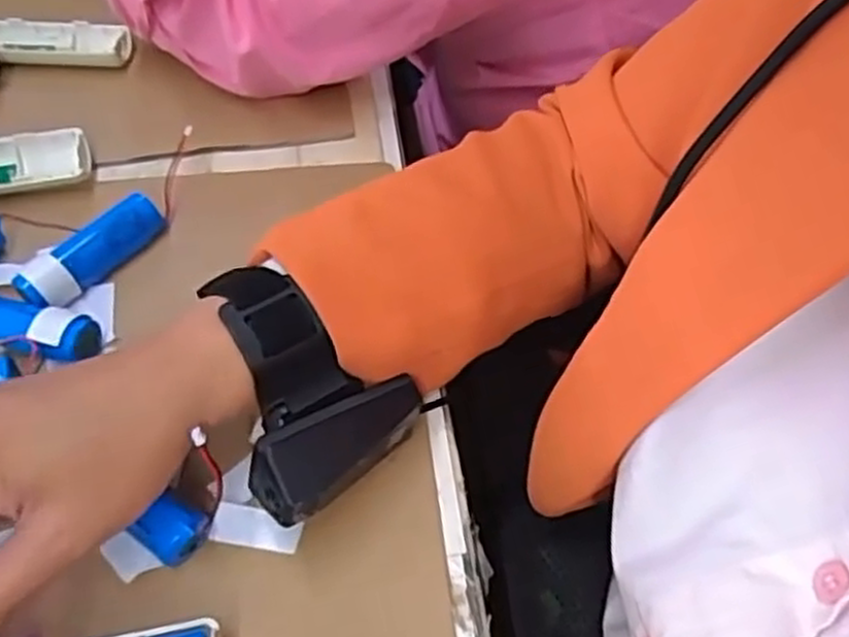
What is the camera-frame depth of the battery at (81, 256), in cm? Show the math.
Edge pixels: (23, 298), (158, 209)
True size parallel to the image plane: about 7.9 cm
Size in the image = sqrt((158 - 23)^2 + (298 - 209)^2) = 162 px
Focal length: about 790 px
Distance from the camera = focal length * true size / size in the image = 790 * 7.9 / 162 = 38.5 cm
